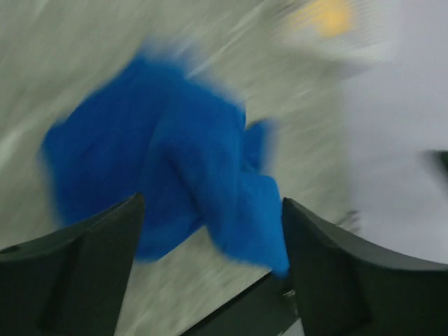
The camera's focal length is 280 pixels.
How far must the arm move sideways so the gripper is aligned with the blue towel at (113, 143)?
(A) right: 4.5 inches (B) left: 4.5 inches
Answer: B
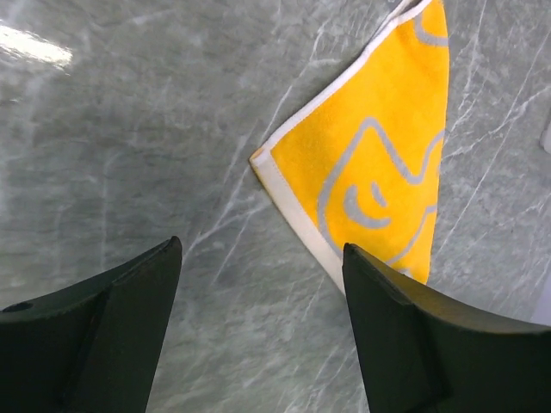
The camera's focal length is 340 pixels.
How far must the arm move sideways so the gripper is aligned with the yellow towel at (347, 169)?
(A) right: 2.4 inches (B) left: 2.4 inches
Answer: A
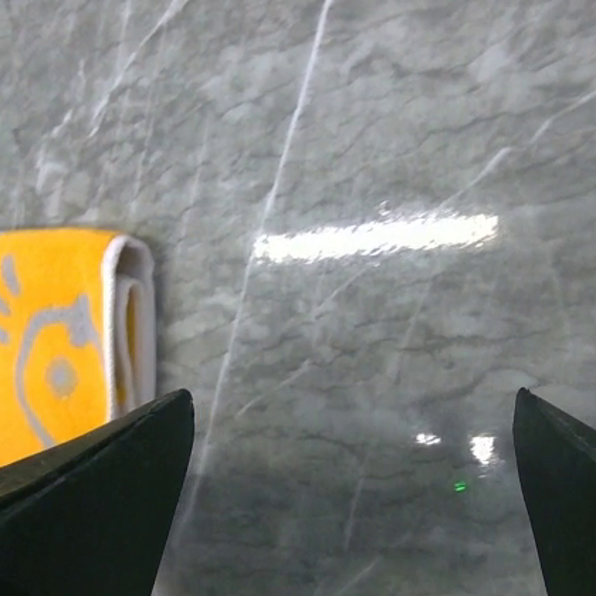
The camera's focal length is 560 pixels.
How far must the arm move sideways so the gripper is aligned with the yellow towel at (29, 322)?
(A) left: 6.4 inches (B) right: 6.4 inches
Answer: A
